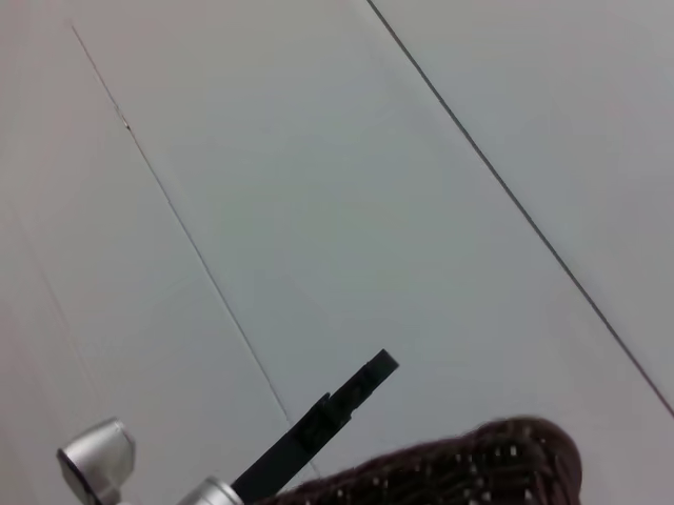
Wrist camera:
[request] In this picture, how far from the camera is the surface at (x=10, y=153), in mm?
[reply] Roughly 1006 mm.
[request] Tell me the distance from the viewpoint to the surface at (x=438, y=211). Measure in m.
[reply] Roughly 0.621 m.
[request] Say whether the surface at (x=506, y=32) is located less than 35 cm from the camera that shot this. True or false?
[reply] False.
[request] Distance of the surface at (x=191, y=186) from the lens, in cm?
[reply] Roughly 79.9 cm.
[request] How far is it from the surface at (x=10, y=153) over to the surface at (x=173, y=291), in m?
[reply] Roughly 0.395 m.
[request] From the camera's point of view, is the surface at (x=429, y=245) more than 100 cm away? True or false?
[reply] False.
